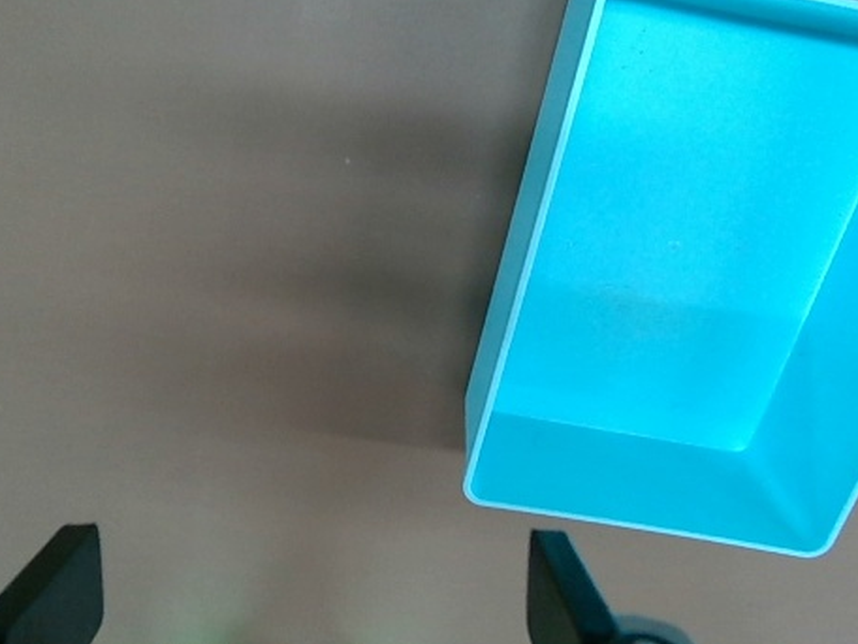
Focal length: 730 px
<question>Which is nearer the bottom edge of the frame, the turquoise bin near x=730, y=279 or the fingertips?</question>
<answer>The fingertips.</answer>
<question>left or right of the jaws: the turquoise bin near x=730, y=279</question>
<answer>Right.</answer>
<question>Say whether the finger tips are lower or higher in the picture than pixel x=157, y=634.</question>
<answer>Higher.</answer>
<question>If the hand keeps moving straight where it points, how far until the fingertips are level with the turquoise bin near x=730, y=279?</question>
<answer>33.8 centimeters.</answer>
